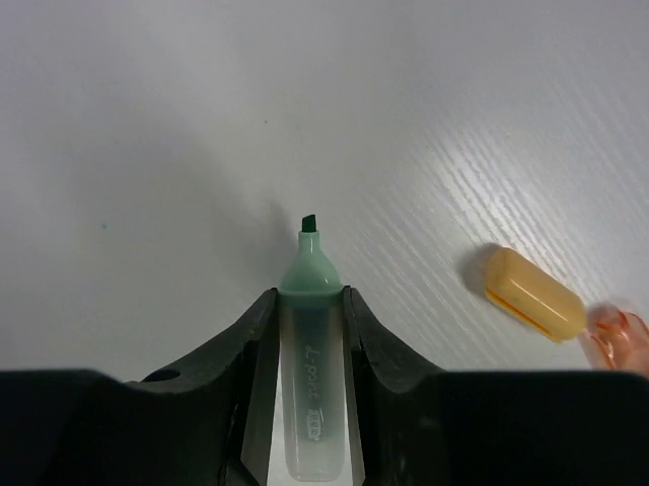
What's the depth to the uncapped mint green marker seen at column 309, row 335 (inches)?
It's about 5.4 in away.
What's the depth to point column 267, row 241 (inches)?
It's about 6.5 in away.
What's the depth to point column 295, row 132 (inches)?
It's about 6.2 in away.
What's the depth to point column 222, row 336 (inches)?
It's about 3.9 in away.
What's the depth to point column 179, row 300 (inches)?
It's about 6.6 in away.
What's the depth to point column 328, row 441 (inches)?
It's about 5.7 in away.
